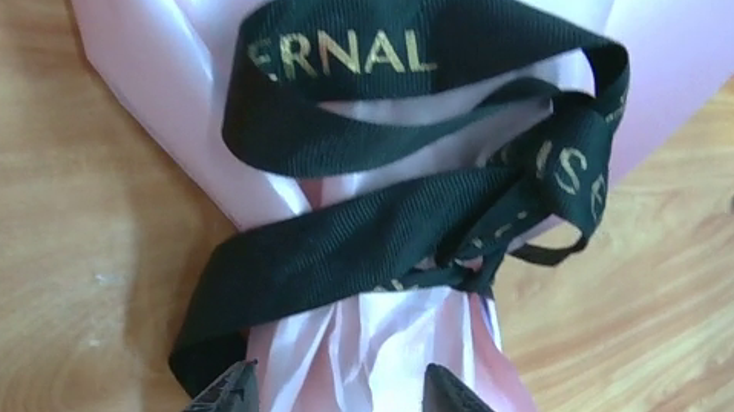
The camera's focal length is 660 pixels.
Were the photo reflected across its vertical midline, where would the pink paper located at column 167, row 31 end up, left or right? Answer: Right.
If the pink paper located at column 167, row 31 were shoved to the right across the picture, would it head toward the edge or the middle? Answer: The middle.
